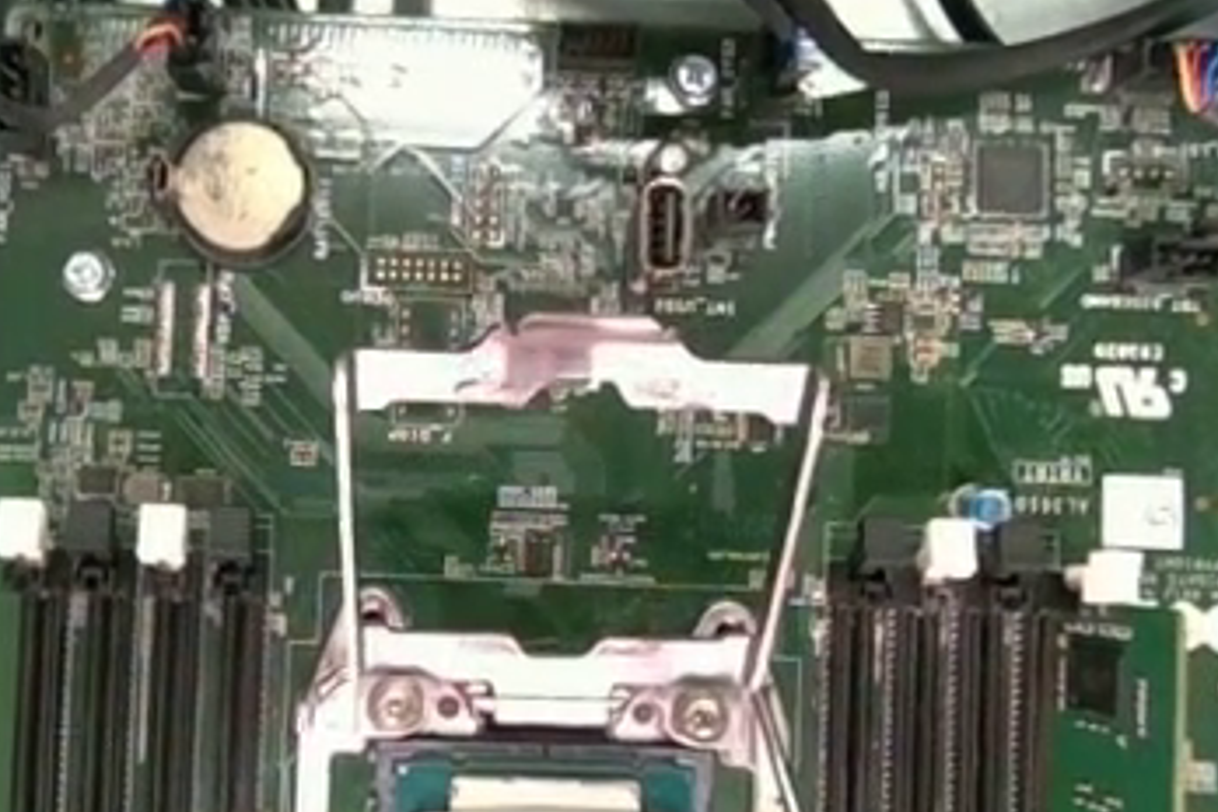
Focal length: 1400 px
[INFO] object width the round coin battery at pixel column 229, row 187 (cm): 2.2
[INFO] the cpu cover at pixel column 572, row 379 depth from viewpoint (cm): 21.7
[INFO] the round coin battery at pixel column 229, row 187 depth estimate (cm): 21.3
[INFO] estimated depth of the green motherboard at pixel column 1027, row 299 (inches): 8.7
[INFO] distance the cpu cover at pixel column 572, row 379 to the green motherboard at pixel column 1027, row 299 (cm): 7.5
